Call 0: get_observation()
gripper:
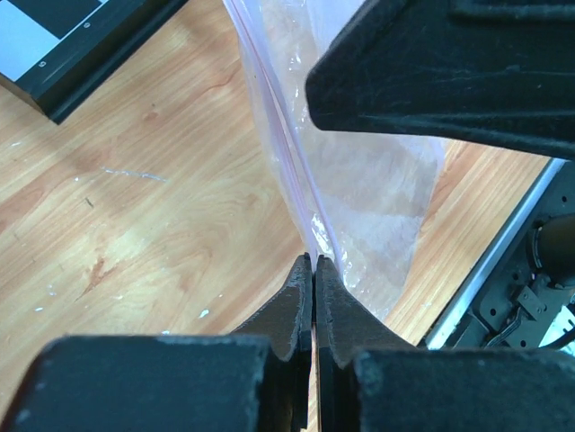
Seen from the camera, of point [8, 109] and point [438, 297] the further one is point [438, 297].
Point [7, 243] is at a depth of 247 millimetres.
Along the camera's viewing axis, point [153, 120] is 280 millimetres out.
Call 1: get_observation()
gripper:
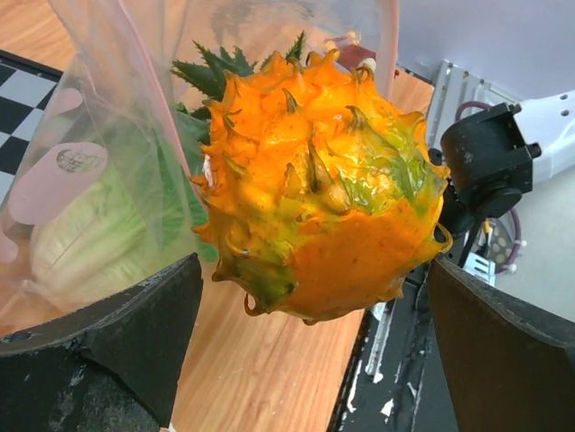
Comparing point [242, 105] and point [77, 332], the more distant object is point [242, 105].
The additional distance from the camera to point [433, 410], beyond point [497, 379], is 255 millimetres.
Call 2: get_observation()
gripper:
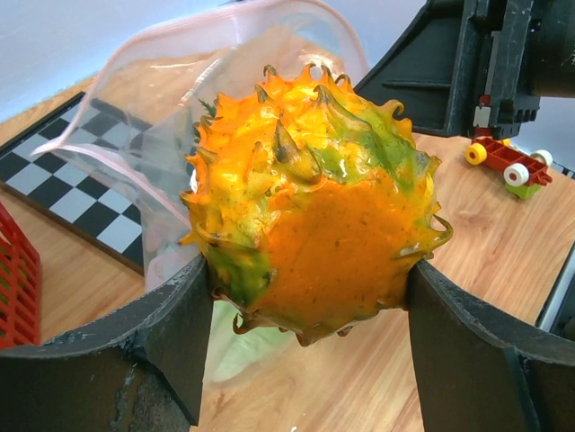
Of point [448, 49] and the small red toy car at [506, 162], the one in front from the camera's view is point [448, 49].
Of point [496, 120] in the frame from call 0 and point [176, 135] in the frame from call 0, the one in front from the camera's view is point [496, 120] in the frame from call 0.
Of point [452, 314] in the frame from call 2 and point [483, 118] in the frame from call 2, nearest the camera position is point [452, 314] in the frame from call 2.
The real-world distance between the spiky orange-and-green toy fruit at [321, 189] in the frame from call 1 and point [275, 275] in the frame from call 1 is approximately 31 millimetres.
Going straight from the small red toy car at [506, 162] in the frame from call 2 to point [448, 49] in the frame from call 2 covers 356 millimetres.
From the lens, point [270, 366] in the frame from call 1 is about 337 millimetres away.
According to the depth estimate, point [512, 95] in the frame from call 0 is 66 millimetres from the camera.
